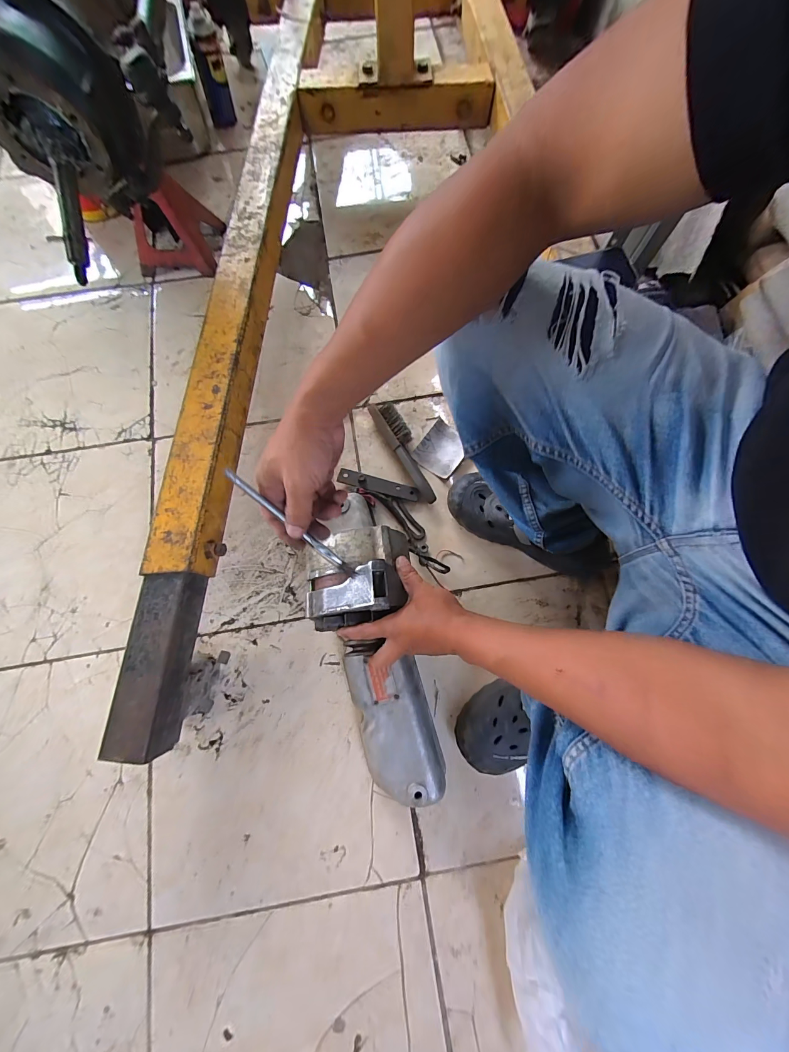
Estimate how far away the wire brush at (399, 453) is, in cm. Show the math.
Edge pixels: (370, 403), (432, 504)
Actual span across the view ≈ 23.2 cm
Apparent span = √((432 - 370)² + (504 - 403)²) = 119 px
Focal length ≈ 360 px
Depth = focal length · actual span / apparent span = 360 · 23.2 / 119 = 70.2 cm
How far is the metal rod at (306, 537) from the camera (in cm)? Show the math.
Edge pixels: (226, 469), (353, 575)
Actual span across the view ≈ 16.4 cm
Apparent span = √((353 - 226)² + (575 - 469)²) = 165 px
Depth = focal length · actual span / apparent span = 360 · 16.4 / 165 = 35.8 cm
